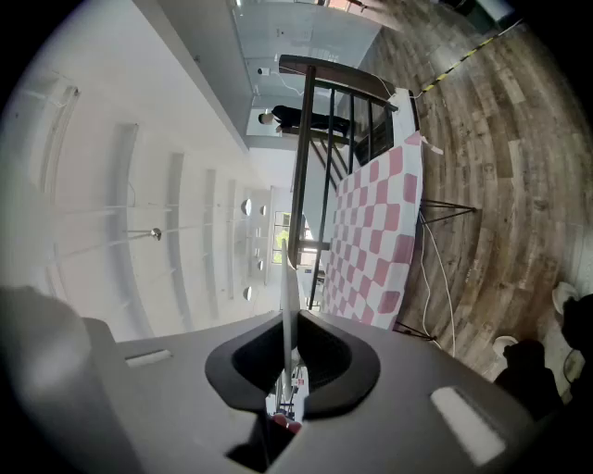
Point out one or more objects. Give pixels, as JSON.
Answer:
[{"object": "plate", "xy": [289, 305]}]

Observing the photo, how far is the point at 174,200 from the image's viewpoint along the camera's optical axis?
2536 millimetres

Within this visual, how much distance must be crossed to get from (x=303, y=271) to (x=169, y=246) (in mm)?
5073

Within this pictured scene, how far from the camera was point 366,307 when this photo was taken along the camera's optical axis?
0.457 m

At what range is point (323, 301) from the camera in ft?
3.141

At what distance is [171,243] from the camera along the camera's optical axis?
2709 millimetres

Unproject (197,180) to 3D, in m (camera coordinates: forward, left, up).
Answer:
(3.208, 2.717, 1.604)

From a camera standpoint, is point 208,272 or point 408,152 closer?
point 408,152

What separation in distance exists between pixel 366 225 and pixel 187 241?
406.0 cm

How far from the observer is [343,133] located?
2.320 meters

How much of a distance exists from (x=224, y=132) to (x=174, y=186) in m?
1.745

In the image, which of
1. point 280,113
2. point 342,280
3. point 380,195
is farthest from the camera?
point 280,113

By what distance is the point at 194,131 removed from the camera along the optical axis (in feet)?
5.639

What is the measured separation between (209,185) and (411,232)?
15.766 feet

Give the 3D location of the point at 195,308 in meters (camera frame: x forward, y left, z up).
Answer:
(3.419, 3.038, -2.113)

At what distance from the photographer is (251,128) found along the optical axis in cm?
308.0

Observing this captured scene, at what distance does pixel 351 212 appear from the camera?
0.663 m

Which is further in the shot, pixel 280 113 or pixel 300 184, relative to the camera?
pixel 280 113
